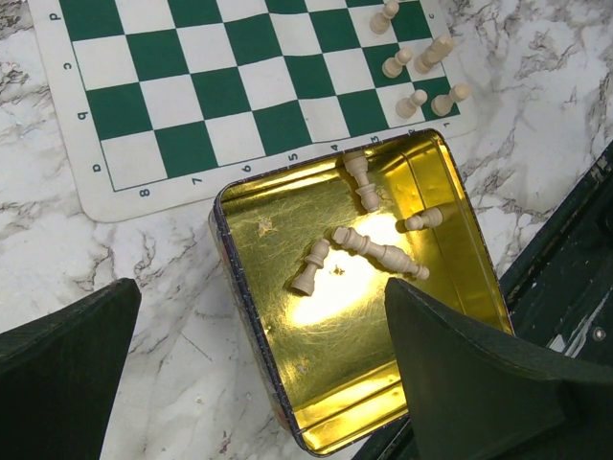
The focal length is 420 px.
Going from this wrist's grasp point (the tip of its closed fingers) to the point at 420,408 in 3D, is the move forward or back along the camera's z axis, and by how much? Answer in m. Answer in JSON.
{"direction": "back", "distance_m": 0.034}

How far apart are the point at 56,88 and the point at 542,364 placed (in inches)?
12.27

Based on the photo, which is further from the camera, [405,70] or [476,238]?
[405,70]

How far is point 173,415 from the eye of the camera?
0.864ft

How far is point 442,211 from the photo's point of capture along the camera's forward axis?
1.069 feet

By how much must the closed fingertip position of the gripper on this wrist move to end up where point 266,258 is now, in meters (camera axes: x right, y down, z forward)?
(-0.012, 0.000, 0.148)

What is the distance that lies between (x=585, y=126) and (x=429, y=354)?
423mm

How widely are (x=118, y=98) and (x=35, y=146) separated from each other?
63 mm

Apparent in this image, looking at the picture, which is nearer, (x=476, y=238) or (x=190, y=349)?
(x=190, y=349)

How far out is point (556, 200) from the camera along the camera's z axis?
0.40 metres

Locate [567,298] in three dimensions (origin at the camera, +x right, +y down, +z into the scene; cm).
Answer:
(23.4, 6.2, 38.4)

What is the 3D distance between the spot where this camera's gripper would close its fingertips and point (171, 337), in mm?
152

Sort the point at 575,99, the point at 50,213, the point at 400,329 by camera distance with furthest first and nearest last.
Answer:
the point at 575,99
the point at 50,213
the point at 400,329

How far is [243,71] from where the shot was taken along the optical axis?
31.6 centimetres

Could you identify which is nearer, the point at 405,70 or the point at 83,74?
the point at 83,74

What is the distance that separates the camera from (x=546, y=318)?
1.224 feet

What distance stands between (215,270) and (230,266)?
3.9 centimetres

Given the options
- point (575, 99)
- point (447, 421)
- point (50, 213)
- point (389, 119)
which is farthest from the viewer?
point (575, 99)

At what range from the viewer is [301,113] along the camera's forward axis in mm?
324

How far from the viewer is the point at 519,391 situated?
0.07 m

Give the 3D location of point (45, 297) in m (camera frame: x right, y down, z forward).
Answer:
(-0.165, 0.043, 0.250)

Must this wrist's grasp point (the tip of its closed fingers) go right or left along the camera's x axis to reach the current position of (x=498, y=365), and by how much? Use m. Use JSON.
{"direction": "right", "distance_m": 0.051}

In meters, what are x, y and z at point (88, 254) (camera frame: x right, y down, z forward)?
(-0.143, 0.016, 0.262)

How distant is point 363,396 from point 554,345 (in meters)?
0.19

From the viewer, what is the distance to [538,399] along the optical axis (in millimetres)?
64

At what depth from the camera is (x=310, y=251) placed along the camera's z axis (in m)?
0.30

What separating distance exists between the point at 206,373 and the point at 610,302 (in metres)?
0.37
